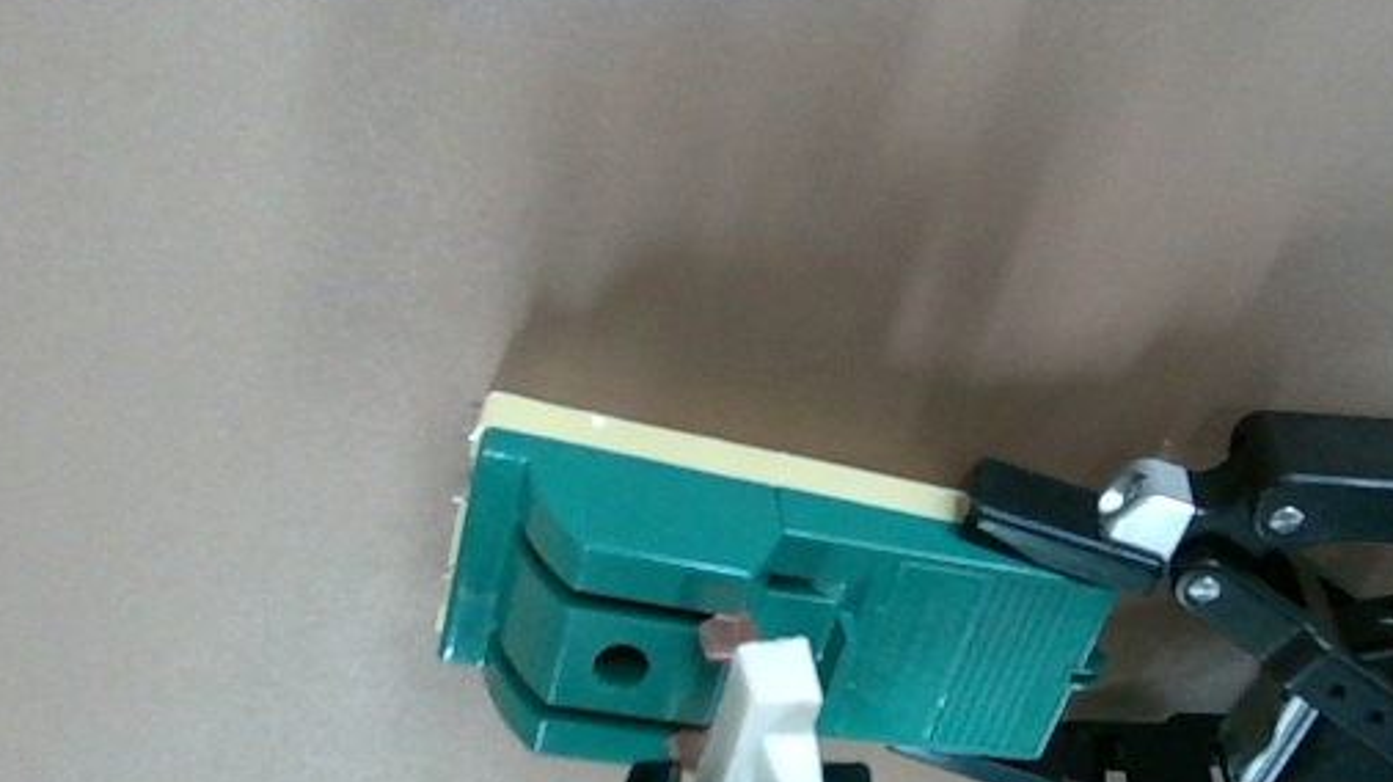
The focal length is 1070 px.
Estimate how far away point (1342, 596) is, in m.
0.206
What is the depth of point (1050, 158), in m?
0.186
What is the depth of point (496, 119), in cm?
17.2
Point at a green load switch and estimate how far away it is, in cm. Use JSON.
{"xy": [612, 532], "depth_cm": 16.3}
